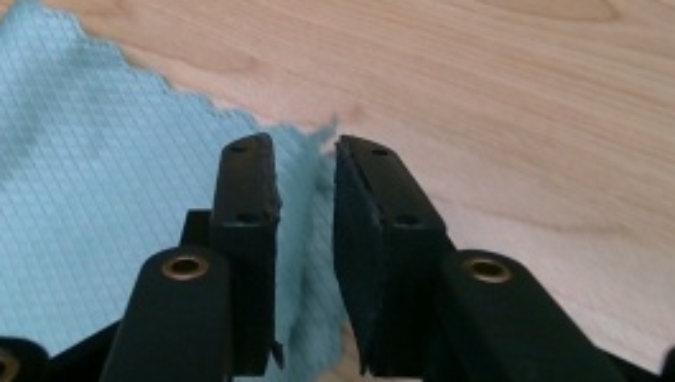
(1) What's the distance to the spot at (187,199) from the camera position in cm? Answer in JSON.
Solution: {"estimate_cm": 13.2}
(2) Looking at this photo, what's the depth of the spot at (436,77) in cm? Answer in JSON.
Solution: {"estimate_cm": 15.2}
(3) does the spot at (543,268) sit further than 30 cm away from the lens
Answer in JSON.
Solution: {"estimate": false}
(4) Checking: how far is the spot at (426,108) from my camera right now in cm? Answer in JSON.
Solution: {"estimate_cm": 14.8}
